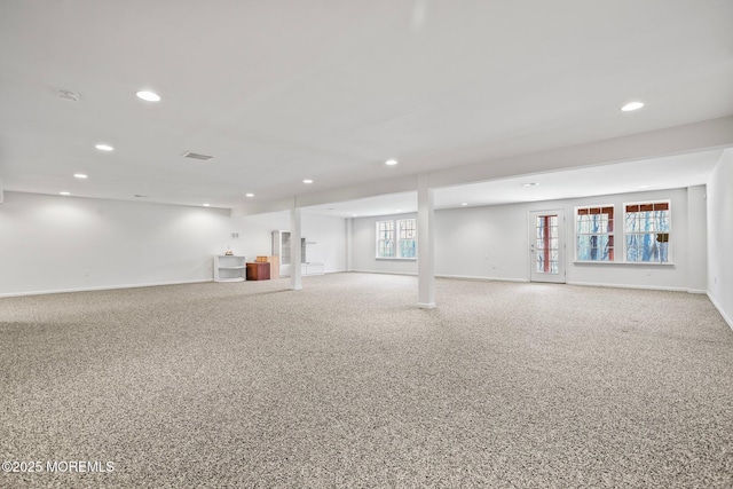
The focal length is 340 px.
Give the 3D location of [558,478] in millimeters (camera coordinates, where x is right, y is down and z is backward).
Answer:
(937, 1141, -1679)

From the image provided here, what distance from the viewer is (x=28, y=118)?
3475mm

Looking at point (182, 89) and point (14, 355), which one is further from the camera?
point (14, 355)

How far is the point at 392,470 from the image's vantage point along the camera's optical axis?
5.72 feet

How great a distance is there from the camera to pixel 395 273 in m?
13.1

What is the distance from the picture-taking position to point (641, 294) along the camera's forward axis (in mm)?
7602

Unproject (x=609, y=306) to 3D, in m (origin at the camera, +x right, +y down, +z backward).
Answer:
(4.46, 1.13, -6.30)

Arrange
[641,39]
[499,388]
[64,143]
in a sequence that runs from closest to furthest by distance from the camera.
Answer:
[641,39]
[499,388]
[64,143]

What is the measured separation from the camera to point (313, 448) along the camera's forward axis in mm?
1932

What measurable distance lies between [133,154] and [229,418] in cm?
423

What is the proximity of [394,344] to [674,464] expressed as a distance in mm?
2519

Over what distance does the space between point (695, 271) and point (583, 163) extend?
6.13m

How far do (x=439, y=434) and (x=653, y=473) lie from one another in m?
1.05

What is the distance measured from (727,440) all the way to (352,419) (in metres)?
2.22

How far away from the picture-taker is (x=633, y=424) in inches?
86.0

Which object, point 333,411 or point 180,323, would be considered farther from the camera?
point 180,323

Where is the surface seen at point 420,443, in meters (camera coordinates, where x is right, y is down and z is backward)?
(0.31, 1.14, -1.97)

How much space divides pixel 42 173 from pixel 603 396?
28.4 ft

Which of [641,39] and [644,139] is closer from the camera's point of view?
[641,39]

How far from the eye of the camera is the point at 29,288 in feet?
26.9

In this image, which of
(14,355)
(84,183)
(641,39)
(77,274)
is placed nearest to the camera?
(641,39)

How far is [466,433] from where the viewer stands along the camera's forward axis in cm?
208

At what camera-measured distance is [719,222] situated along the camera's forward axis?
552cm
